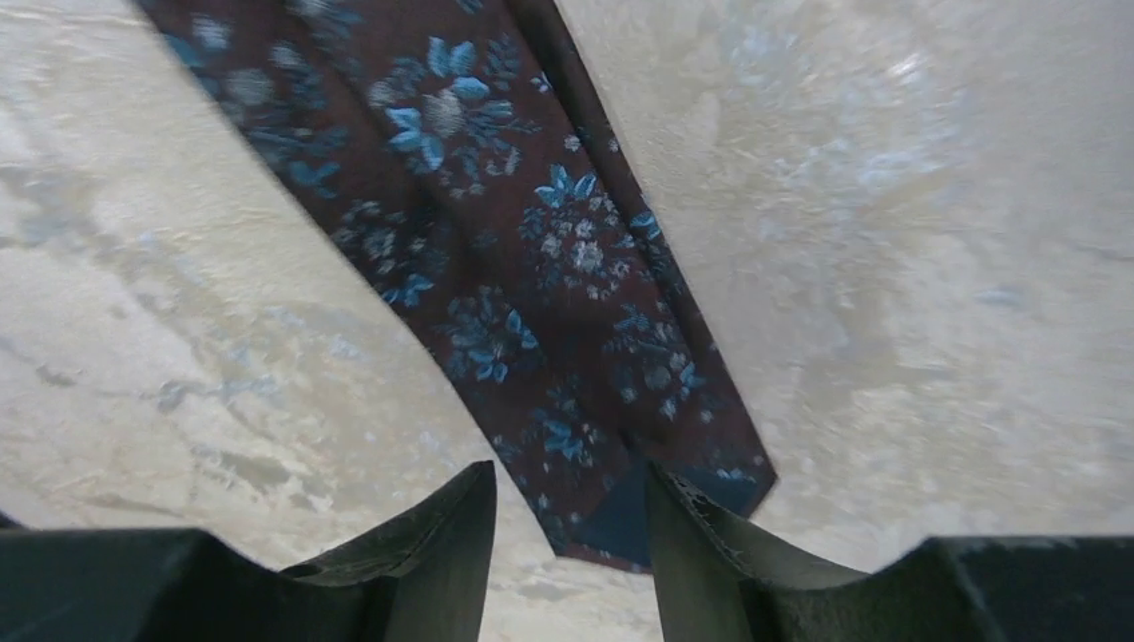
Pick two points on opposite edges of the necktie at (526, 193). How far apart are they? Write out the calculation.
Physical span ≈ 7.5 cm
Opposite edges: (386, 301), (610, 129)
Span in pixels = √((610 − 386)² + (301 − 129)²) = 282 px
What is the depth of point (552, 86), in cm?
13.0
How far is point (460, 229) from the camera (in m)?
0.146
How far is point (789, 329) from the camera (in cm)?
16.2
